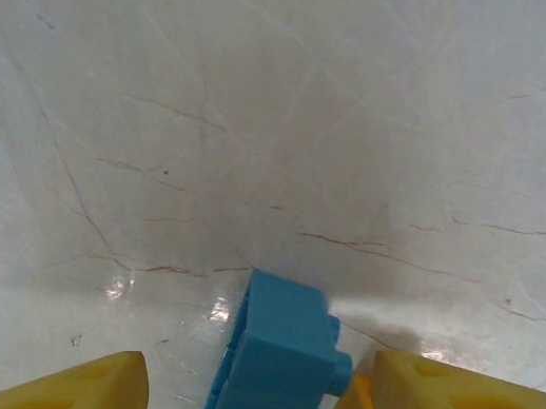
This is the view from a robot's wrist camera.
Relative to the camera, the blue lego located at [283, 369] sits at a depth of 84mm.
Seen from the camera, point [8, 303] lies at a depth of 110mm.
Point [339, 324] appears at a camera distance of 111mm.
